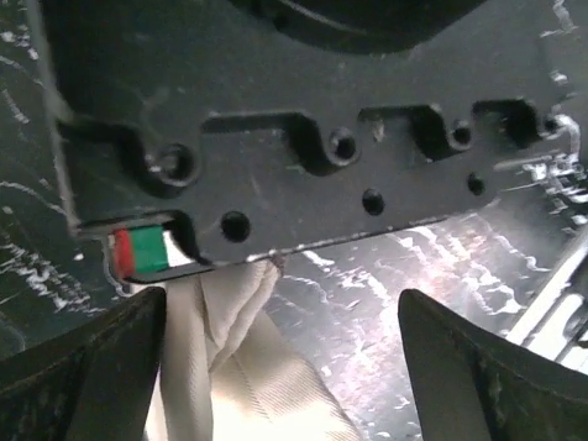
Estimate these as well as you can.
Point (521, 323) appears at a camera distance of 373 millimeters.
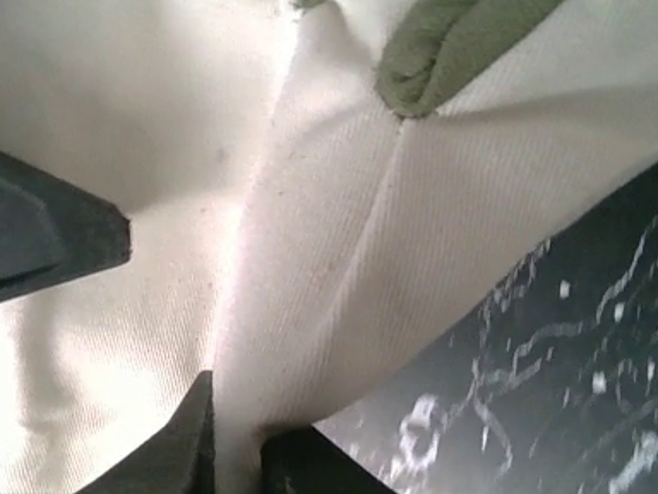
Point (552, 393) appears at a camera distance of 351 millimeters.
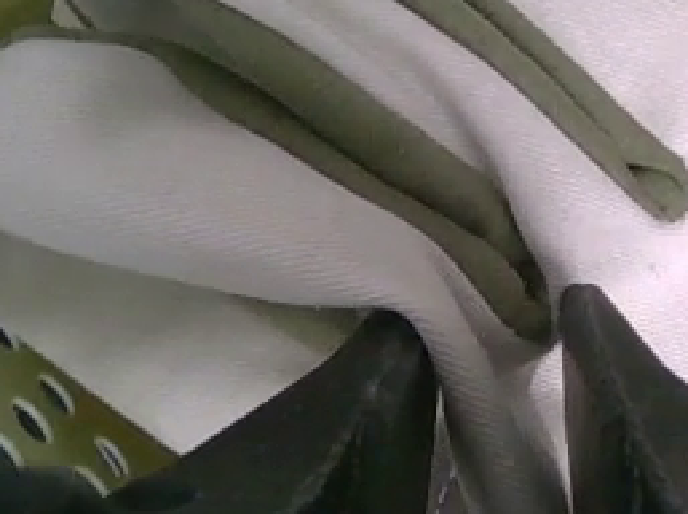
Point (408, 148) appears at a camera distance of 139 millimeters.
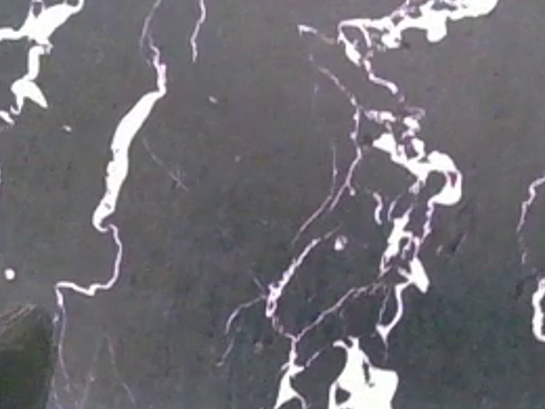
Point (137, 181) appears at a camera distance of 256 millimeters.
